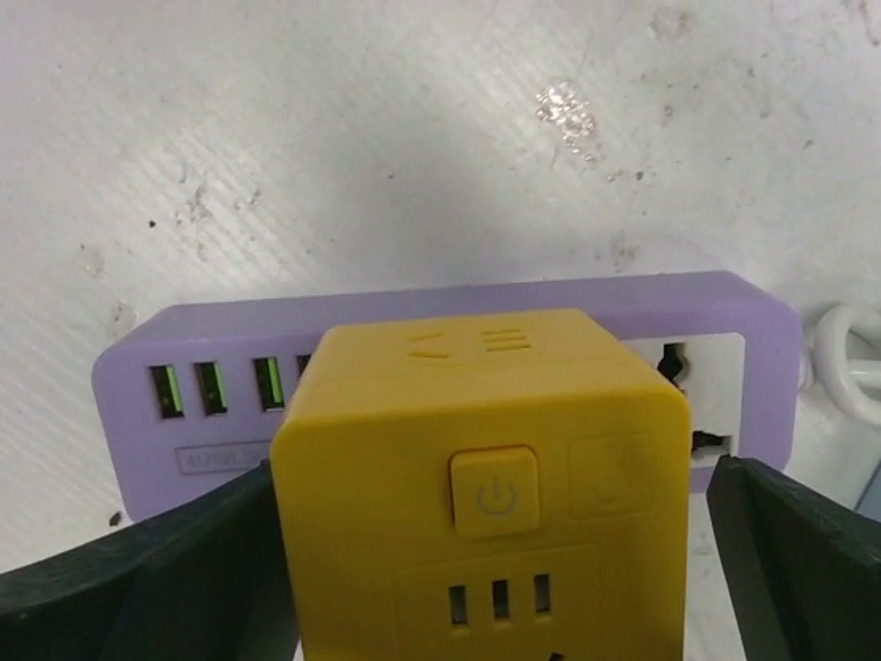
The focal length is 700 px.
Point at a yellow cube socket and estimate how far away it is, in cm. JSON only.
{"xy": [479, 454], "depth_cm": 9.7}
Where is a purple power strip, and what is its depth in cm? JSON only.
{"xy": [182, 454], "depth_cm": 15.2}
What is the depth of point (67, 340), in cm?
17.3
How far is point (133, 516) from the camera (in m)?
0.155
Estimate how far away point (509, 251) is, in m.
0.178
